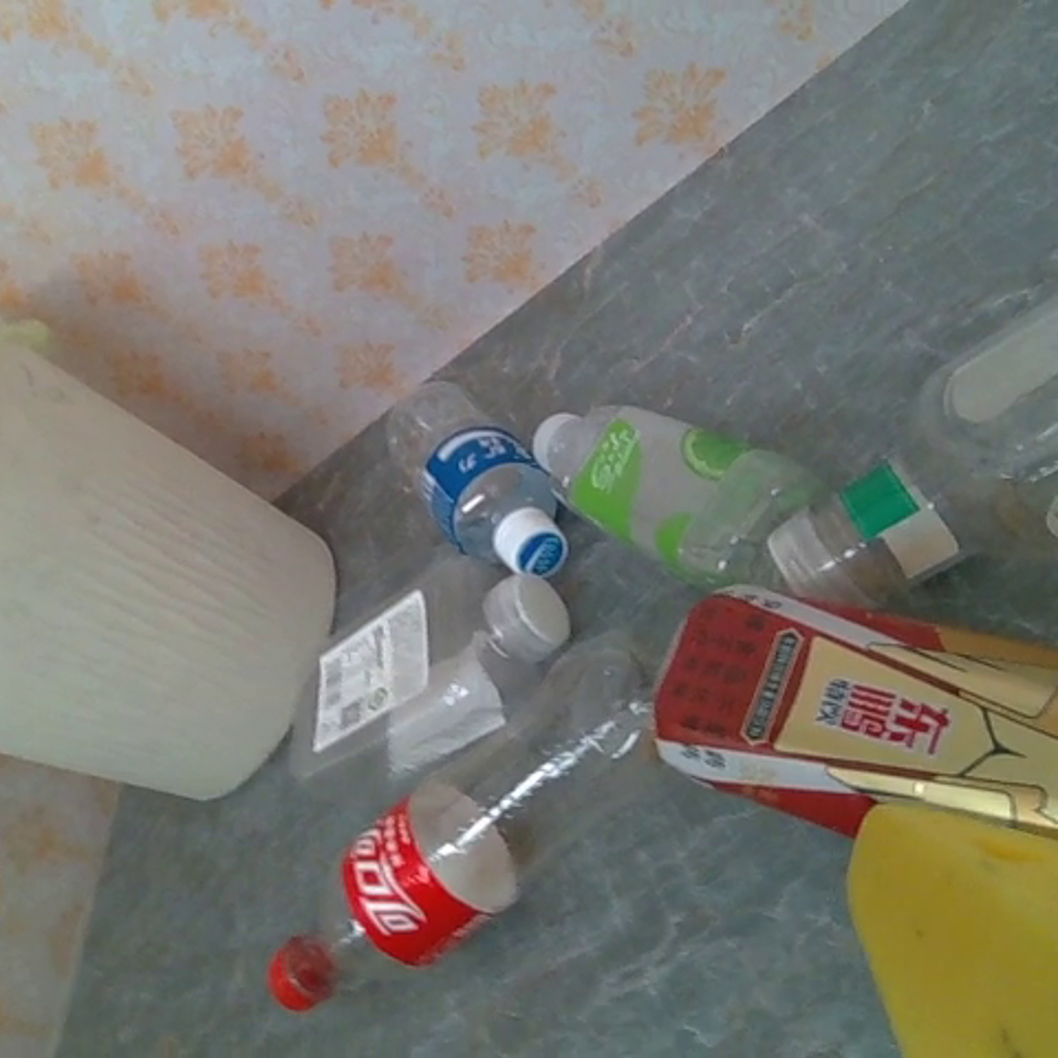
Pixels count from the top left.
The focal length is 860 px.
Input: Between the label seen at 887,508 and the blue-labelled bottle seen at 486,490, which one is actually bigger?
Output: The blue-labelled bottle
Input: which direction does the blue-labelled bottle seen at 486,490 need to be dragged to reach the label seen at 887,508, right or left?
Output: Right
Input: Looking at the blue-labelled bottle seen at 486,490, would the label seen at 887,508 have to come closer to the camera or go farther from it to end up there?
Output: Farther
